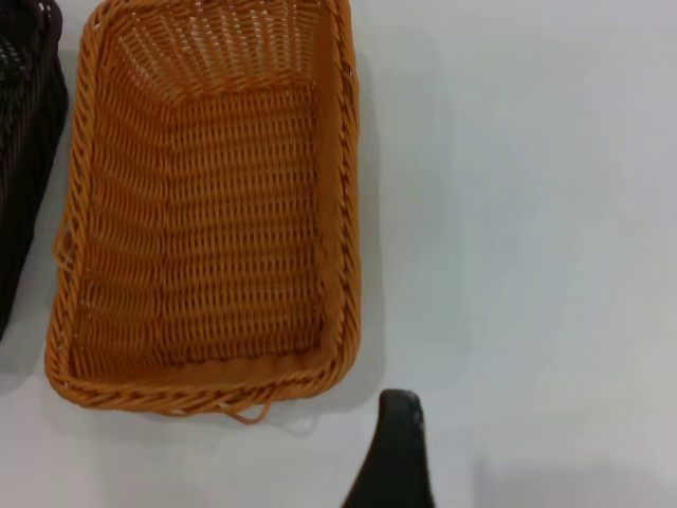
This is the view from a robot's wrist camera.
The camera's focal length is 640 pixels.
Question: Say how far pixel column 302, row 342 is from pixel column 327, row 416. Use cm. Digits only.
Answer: 5.4

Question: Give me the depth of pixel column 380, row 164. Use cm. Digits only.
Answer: 49.4

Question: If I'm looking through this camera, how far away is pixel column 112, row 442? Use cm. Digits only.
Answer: 46.1

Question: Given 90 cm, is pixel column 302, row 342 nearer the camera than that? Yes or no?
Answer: yes

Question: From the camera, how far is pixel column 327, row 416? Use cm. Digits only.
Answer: 44.4

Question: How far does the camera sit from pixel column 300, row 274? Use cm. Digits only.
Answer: 47.1

